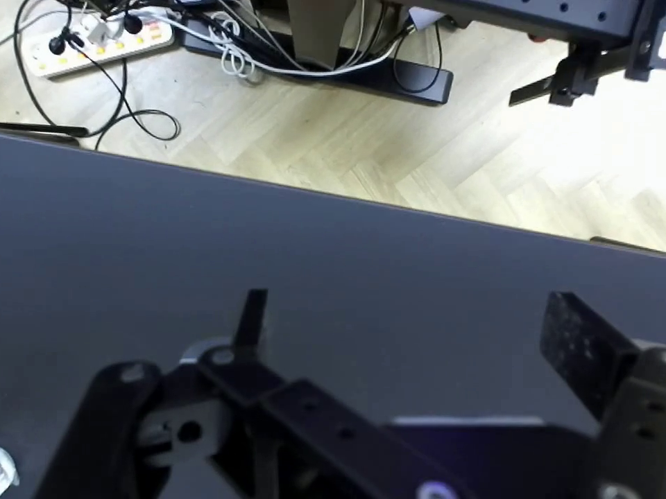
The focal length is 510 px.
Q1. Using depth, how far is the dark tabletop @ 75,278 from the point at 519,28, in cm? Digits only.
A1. 43.7

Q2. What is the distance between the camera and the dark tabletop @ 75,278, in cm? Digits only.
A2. 43.8

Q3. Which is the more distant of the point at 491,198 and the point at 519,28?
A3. point at 491,198

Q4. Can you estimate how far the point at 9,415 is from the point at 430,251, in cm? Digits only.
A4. 40.7

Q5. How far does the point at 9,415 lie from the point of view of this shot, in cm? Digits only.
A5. 45.1

